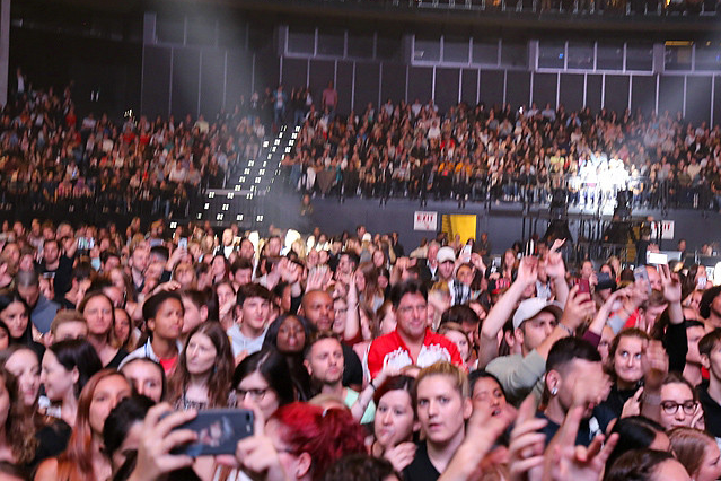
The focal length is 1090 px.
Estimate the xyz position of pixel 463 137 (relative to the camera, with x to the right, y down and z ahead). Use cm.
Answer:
(281, -283, 2973)

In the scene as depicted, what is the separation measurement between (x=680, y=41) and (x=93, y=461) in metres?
31.6

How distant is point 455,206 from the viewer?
89.9 ft

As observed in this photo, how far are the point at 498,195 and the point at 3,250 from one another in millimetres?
16325

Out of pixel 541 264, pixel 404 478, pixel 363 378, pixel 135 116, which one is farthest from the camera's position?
pixel 135 116

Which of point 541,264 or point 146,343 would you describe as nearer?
point 146,343

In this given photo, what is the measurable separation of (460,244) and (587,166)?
6192mm

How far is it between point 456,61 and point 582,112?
5.41 meters

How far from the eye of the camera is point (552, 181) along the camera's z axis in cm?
2689

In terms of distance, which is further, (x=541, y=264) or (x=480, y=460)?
(x=541, y=264)

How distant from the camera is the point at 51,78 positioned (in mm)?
32397

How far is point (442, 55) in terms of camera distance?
3467 cm

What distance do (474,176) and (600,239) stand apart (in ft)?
12.8

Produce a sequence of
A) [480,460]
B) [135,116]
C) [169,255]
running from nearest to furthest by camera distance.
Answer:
[480,460]
[169,255]
[135,116]

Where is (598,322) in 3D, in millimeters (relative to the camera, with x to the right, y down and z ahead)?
(1569, 540, 7114)

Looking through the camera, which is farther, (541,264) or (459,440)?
(541,264)

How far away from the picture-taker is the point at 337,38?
34.5 metres

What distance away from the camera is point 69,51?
107 feet

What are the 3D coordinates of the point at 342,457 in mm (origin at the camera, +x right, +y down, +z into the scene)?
(-63, 780, 3952)

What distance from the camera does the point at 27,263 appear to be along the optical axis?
34.9 ft

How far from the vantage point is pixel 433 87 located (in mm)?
34707

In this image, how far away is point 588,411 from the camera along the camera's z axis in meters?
4.70

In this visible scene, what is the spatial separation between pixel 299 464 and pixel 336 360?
79.6 inches
